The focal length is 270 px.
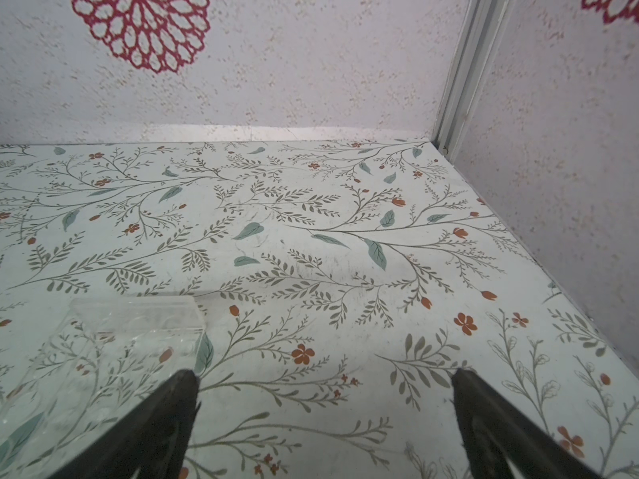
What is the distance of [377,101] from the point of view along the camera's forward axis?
0.447 metres

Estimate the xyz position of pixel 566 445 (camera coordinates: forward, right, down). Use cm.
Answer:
(15.5, 14.4, 11.2)

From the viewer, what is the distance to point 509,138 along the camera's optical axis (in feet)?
1.149

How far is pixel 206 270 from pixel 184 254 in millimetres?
31

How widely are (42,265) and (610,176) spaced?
517 mm

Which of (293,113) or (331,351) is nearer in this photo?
(331,351)

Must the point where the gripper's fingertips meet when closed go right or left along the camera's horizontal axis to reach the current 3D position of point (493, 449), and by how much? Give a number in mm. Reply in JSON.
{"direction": "right", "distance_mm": 49}

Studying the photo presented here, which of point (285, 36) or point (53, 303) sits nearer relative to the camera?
point (53, 303)

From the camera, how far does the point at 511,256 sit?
260 millimetres

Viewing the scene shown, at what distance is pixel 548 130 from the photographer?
0.975 feet

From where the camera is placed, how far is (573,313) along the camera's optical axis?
0.215 meters

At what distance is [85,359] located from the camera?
0.185 meters

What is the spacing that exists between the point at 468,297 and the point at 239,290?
0.193 metres

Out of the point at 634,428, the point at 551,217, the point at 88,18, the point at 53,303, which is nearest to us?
the point at 634,428

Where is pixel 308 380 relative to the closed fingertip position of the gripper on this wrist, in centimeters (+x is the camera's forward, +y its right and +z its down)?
(8.3, -0.8, 3.8)

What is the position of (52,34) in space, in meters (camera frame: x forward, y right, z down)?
(0.356, -0.352, -0.253)

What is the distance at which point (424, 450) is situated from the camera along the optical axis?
153 mm

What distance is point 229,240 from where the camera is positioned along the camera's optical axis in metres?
0.267

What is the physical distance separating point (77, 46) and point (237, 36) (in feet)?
0.705

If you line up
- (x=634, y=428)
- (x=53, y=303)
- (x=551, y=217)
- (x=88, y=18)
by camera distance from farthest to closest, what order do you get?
1. (x=88, y=18)
2. (x=551, y=217)
3. (x=53, y=303)
4. (x=634, y=428)

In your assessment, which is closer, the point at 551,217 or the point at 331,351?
the point at 331,351

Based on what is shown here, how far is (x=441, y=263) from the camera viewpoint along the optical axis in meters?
0.252

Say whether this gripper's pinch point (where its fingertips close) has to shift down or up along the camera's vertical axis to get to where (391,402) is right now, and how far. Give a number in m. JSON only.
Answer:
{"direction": "down", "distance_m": 0.047}

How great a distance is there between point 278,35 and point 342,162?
0.191m

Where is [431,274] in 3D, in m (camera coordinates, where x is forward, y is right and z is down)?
(0.242, 0.102, 0.029)

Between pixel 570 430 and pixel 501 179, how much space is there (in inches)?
11.65

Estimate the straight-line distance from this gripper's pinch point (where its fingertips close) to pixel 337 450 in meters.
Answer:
0.085
